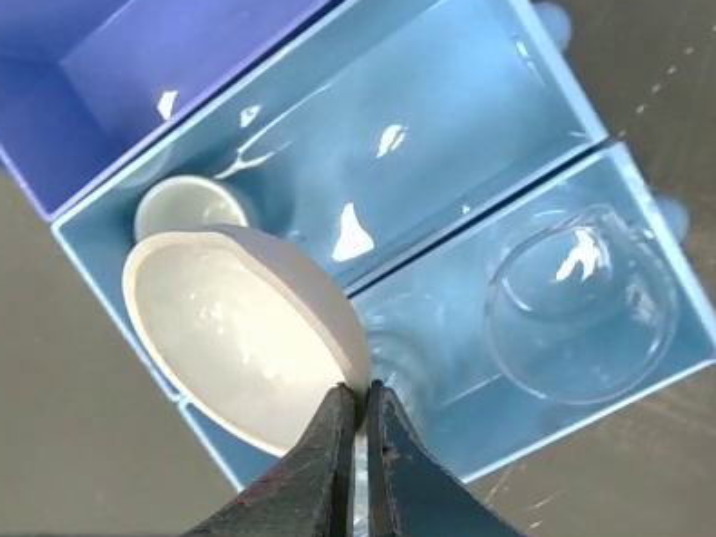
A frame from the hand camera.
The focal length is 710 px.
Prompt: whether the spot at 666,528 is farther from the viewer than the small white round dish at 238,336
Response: yep

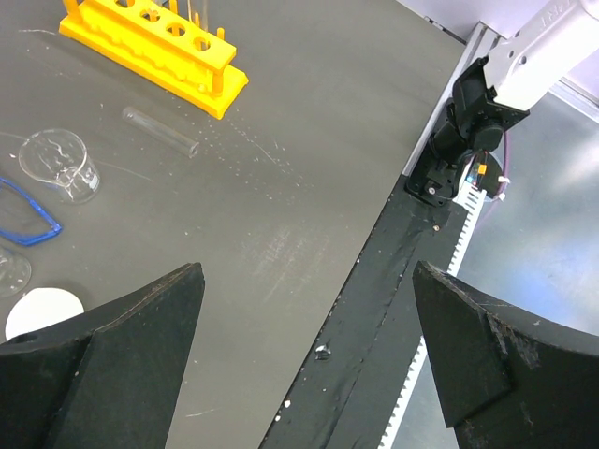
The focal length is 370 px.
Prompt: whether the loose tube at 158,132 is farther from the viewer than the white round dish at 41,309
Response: yep

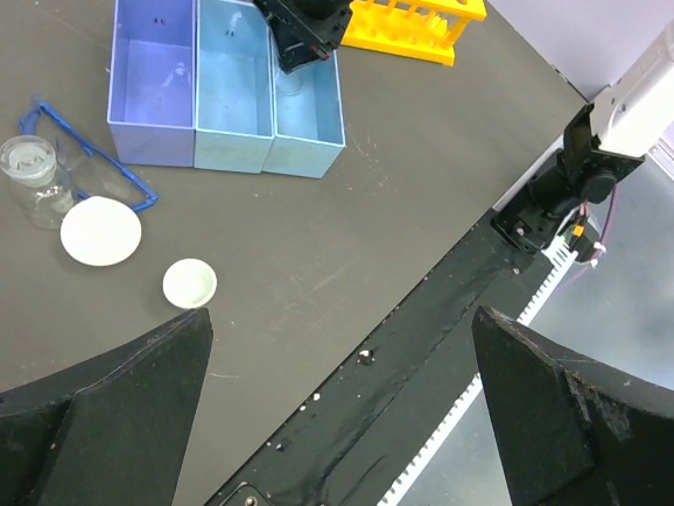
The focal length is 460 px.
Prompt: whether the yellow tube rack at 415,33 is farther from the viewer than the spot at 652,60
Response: yep

